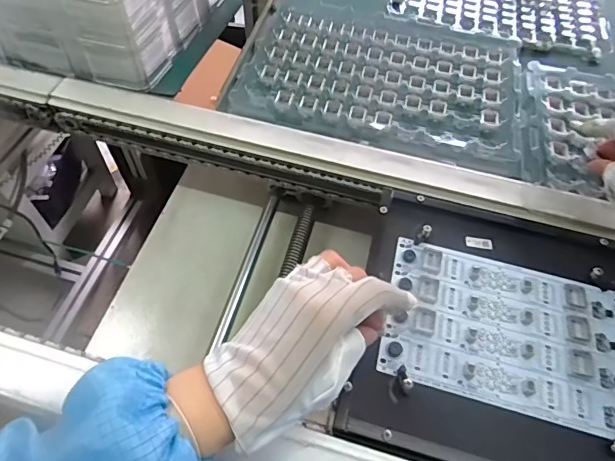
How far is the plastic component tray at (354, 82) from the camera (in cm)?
56.5
